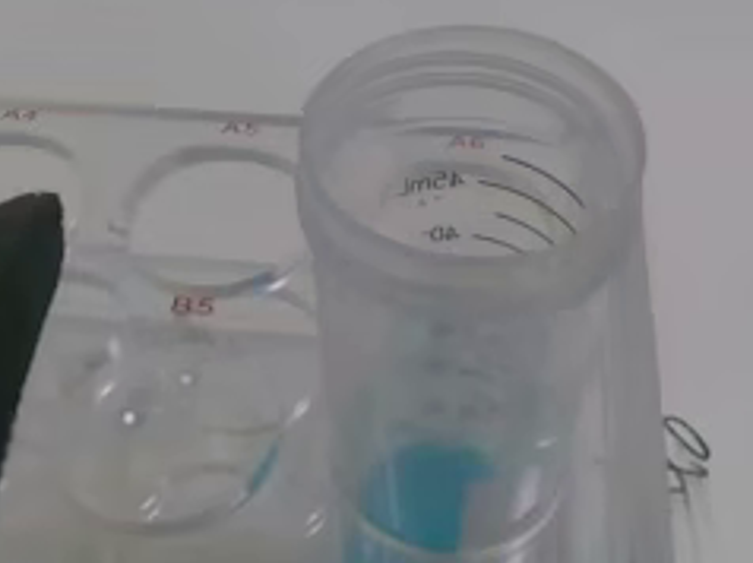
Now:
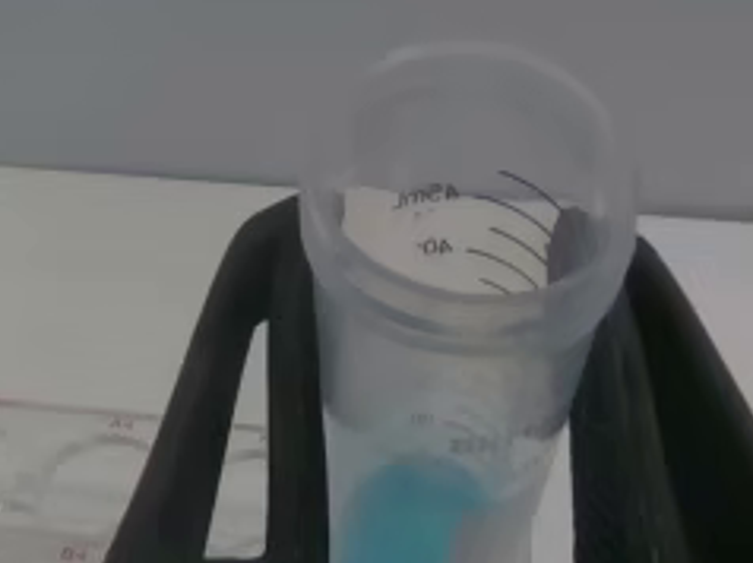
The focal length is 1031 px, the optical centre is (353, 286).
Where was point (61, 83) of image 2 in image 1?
out of view
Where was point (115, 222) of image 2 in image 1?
out of view
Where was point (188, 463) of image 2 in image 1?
on the gripper
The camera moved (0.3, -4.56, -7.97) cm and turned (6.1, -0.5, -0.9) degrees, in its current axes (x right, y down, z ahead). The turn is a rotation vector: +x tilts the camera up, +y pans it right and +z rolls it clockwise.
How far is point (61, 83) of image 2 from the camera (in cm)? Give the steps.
In image 1: out of view, so can't triangulate
Depth by eye ~ 41.0 cm
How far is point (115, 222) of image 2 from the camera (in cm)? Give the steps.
In image 1: out of view, so can't triangulate
Depth by eye ~ 41.8 cm
